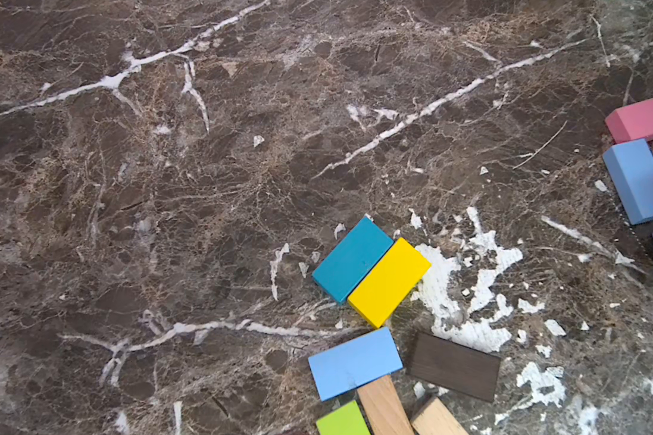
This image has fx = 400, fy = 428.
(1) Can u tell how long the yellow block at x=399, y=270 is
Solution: 61 mm, roughly.
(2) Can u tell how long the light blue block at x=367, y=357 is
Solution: 60 mm, roughly.
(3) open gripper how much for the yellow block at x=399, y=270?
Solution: About 30 mm across.
